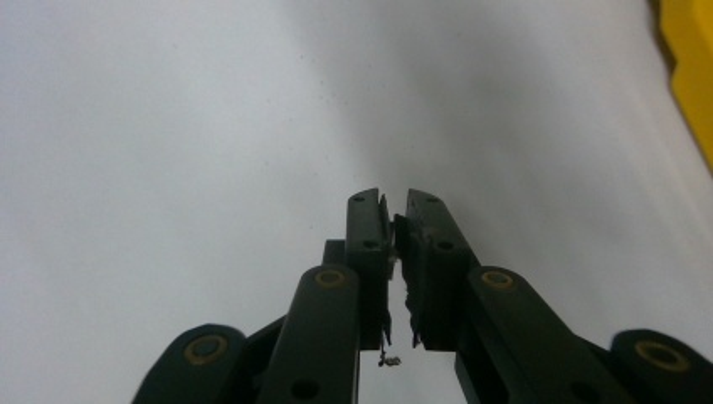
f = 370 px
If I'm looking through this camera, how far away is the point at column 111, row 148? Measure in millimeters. I'd say 158 mm.
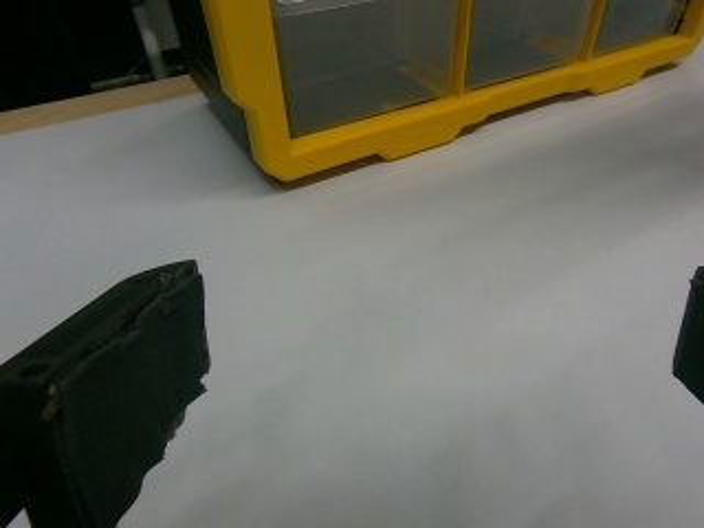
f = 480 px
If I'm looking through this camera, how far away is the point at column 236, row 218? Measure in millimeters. I'd say 262 mm.
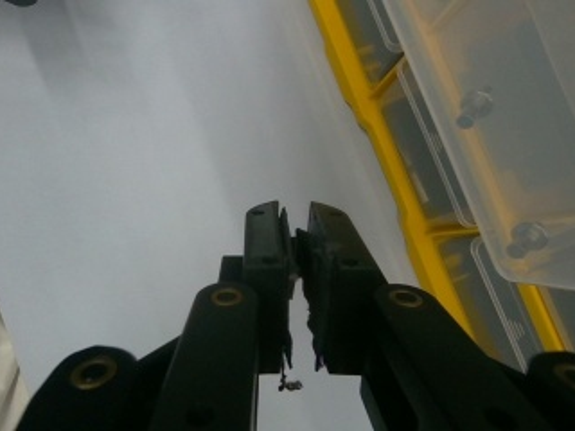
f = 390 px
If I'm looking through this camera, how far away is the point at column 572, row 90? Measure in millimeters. I'd say 168 mm.
